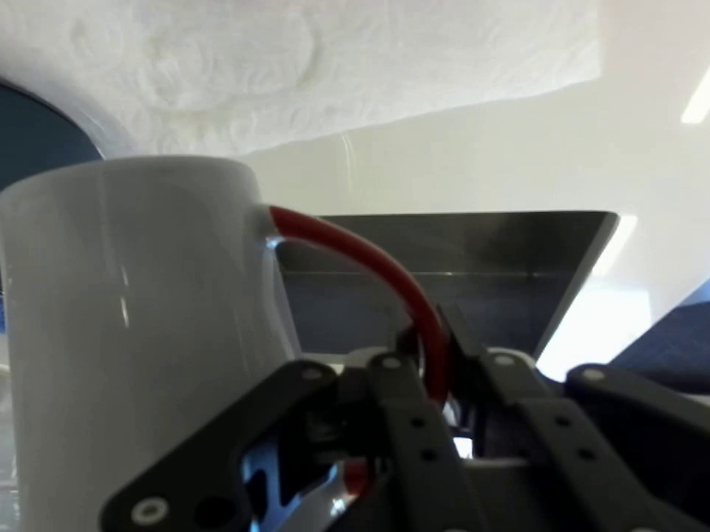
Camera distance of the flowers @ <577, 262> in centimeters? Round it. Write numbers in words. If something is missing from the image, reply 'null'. null
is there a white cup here yes
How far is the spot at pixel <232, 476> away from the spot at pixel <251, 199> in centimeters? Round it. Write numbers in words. eight centimetres
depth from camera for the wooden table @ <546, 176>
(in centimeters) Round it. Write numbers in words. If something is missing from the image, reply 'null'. null
